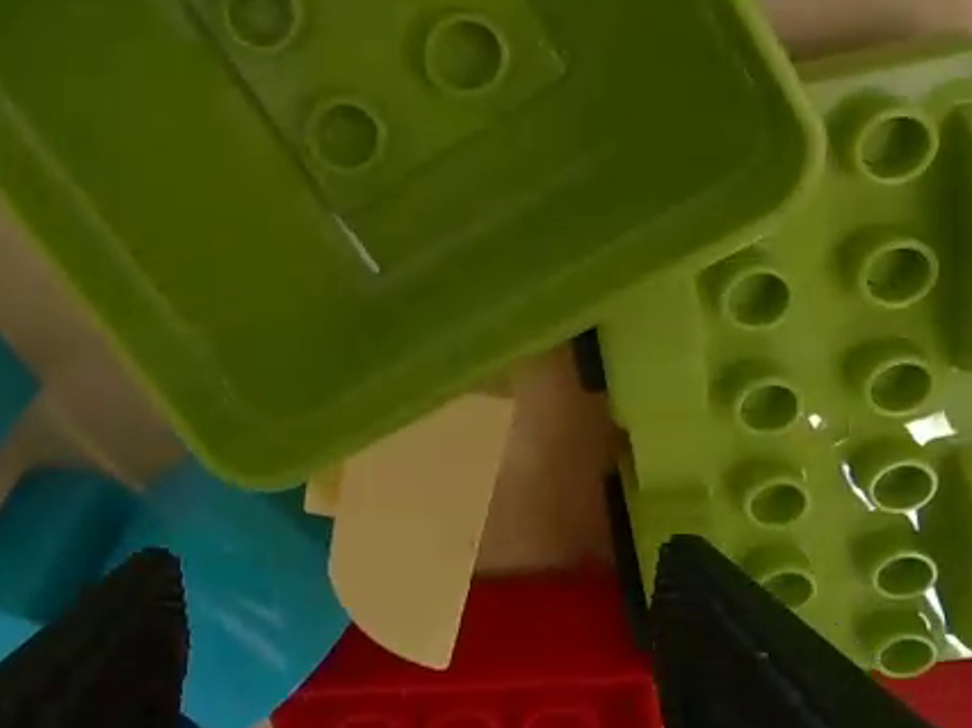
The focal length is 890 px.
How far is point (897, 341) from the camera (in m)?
0.116
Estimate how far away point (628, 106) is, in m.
0.101
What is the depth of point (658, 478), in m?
0.127
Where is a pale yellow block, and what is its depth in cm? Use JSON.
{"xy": [420, 487], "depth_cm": 12.1}
